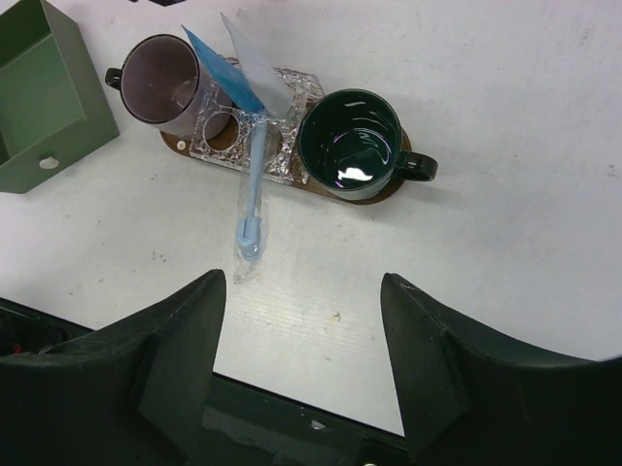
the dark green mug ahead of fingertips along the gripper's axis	9.6 inches
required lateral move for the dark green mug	right
